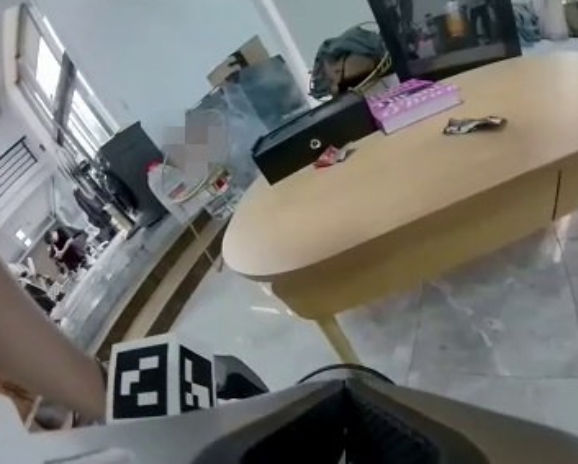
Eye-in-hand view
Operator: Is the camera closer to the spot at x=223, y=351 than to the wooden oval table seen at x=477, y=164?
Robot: No
